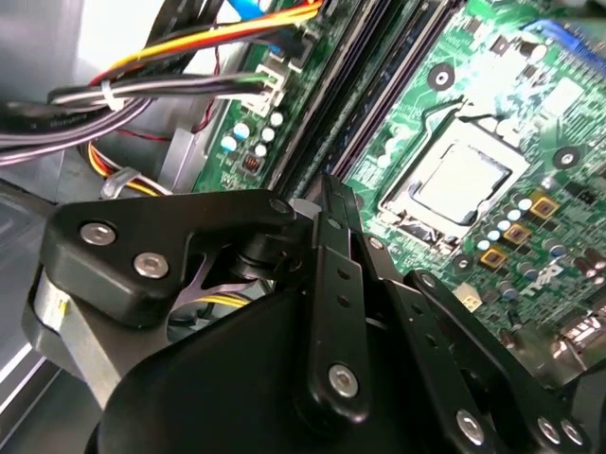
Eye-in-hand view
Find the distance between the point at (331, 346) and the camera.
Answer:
~0.068 metres
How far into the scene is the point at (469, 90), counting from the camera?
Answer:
~0.170 metres
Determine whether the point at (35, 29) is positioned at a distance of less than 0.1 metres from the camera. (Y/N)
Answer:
N
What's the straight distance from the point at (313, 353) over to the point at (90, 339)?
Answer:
~0.041 metres
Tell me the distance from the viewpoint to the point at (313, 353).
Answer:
~0.065 metres
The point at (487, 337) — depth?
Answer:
~0.103 metres
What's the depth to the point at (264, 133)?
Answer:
~0.178 metres
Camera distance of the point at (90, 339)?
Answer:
~0.067 metres
